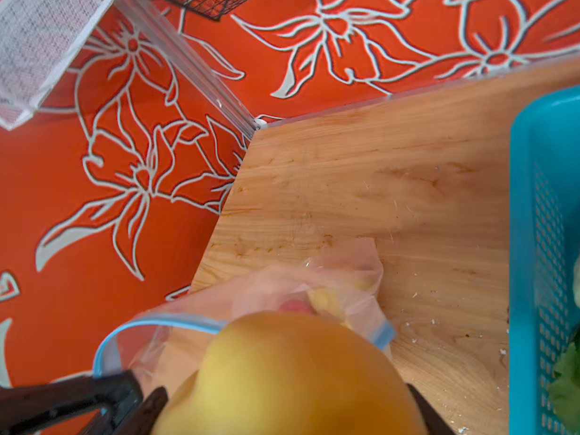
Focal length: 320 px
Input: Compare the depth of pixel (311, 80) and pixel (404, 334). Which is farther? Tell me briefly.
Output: pixel (311, 80)
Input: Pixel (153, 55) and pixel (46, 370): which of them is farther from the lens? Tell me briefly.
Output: Looks like pixel (153, 55).
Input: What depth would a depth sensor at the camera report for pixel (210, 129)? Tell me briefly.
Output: Roughly 0.721 m.
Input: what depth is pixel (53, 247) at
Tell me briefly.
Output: About 0.503 m from the camera.
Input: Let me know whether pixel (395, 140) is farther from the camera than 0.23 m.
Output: Yes
